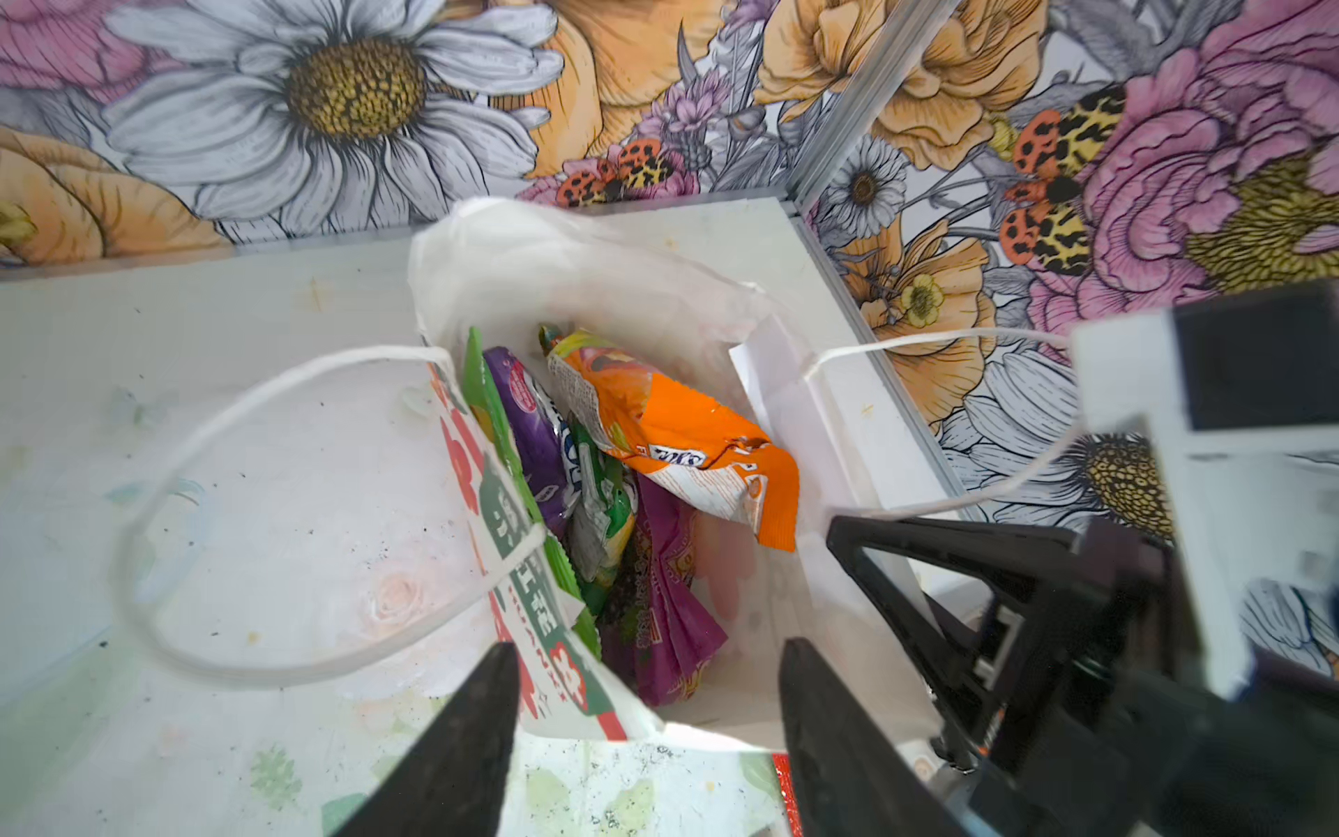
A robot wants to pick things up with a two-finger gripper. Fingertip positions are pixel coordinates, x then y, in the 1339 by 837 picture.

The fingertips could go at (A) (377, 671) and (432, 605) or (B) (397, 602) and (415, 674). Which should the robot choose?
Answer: B

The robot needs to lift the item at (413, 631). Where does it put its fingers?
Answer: [[354, 669], [479, 593]]

